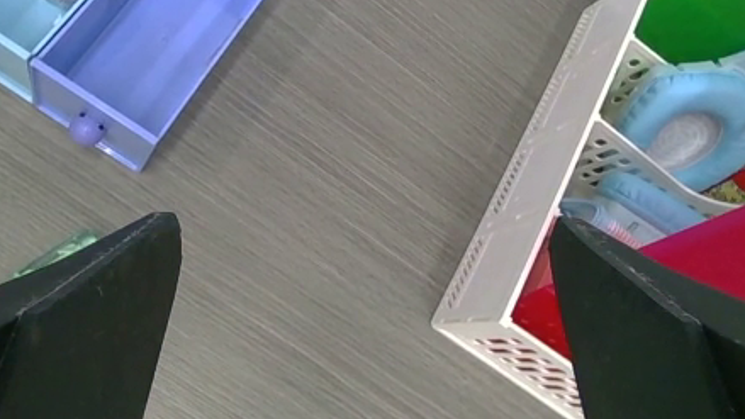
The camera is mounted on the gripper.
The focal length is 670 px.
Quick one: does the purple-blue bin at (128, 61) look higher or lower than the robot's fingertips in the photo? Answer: In the photo, the purple-blue bin at (128, 61) appears higher than the robot's fingertips.
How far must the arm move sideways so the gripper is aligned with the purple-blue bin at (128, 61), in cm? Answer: Something like 15.6 cm left.
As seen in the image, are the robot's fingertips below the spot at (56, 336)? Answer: No.
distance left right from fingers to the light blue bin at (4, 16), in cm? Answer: 22.5 cm left, more or less.
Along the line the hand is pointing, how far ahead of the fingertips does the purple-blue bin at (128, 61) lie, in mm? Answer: The purple-blue bin at (128, 61): 233 mm.
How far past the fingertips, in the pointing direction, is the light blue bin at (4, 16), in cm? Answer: About 23.7 cm, forward only.
